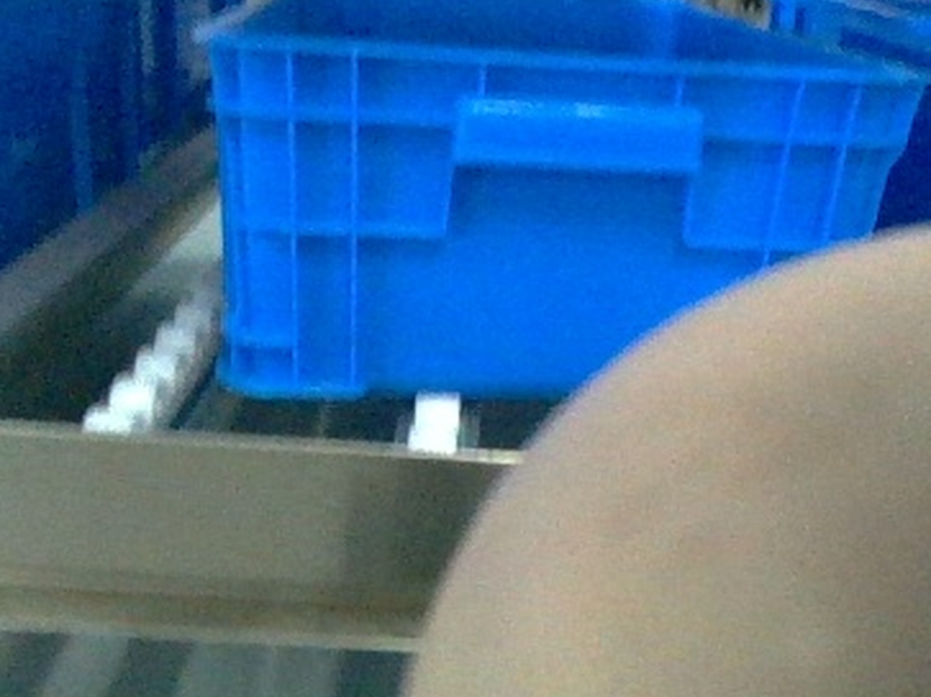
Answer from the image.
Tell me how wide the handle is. 2.8 cm
